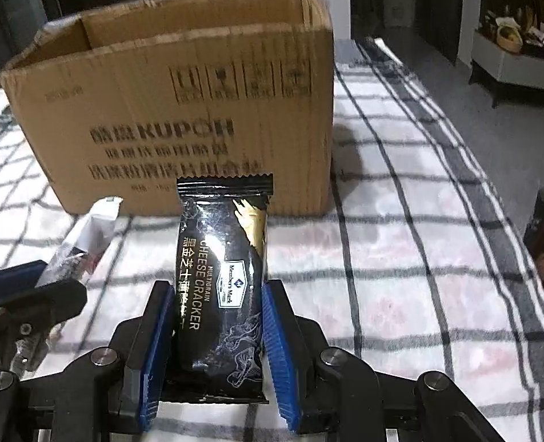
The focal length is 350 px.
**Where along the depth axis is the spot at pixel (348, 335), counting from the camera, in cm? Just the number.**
20.8

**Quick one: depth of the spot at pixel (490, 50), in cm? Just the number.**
169.5

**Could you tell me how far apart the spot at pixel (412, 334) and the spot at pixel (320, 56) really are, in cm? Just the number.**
17.5

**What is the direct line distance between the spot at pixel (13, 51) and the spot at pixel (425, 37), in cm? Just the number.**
320.9

